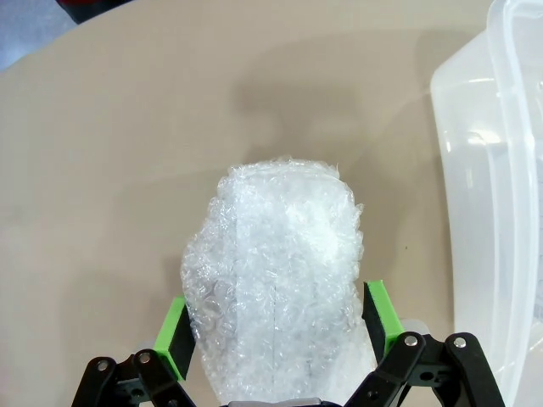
camera depth of the spot at pixel (55, 96) (centimeters)	17
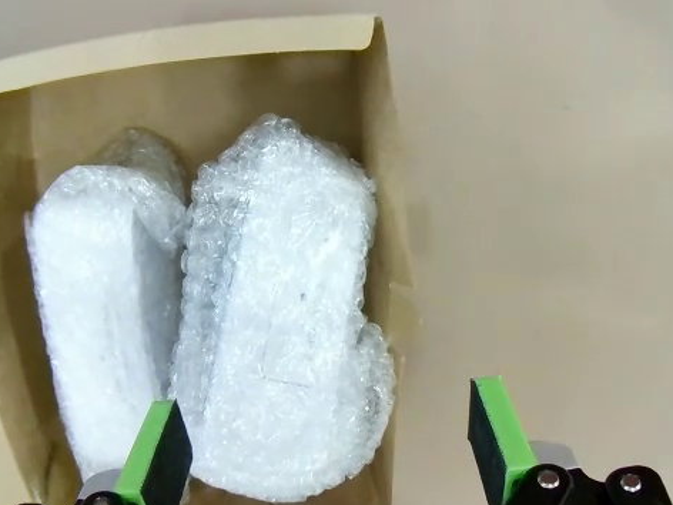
camera depth of the spot at pixel (645, 280) (centimeters)	31
